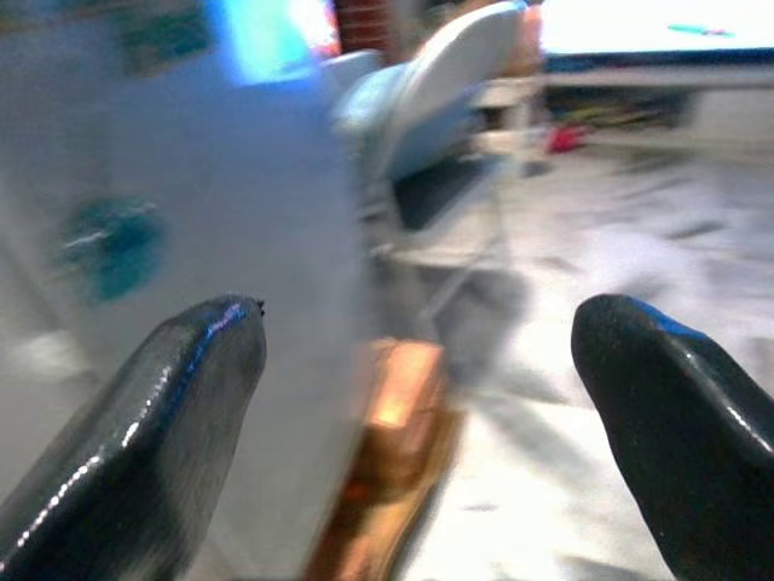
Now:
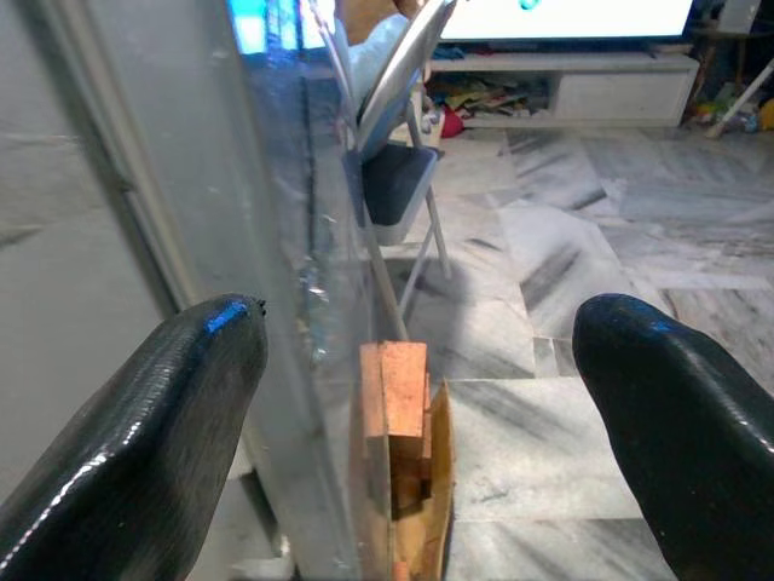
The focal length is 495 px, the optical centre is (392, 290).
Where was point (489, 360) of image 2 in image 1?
[524, 378]
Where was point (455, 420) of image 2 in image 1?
[467, 429]
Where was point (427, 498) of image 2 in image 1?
[411, 492]
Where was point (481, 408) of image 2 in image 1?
[499, 422]
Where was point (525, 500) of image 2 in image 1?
[512, 518]
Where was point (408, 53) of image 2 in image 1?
[424, 74]
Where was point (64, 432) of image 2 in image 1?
on the gripper
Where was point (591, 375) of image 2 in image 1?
on the gripper
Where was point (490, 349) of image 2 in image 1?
[528, 367]
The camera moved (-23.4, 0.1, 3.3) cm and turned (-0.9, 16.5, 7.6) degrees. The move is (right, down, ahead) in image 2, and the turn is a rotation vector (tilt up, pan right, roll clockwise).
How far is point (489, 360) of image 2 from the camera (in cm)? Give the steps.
In image 1: (524, 378)
Lens distortion: small
Corrected for the turn = (524, 378) rotated by (0.9, -16.5, -7.6) degrees = (388, 359)
Parallax in x = 388 − 489 = -101 px
Pixels from centre = 388 − 392 = -4 px
Depth = (focal length × move right − pixels from centre × move ahead) / parallax = (495 × (-23.4) − (-4) × 3.3) / (-101) = (-11583 − (-13.2)) / (-101) = -11569.8 / (-101) = 114.6 cm
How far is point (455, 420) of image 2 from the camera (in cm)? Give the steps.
In image 1: (467, 429)
Lens distortion: small
Corrected for the turn = (467, 429) rotated by (0.9, -16.5, -7.6) degrees = (341, 418)
Parallax in x = 341 − 455 = -114 px
Pixels from centre = 341 − 392 = -51 px
Depth = (focal length × move right − pixels from centre × move ahead) / parallax = (495 × (-23.4) − (-51) × 3.3) / (-114) = (-11583 − (-168.3)) / (-114) = -11414.7 / (-114) = 100.1 cm
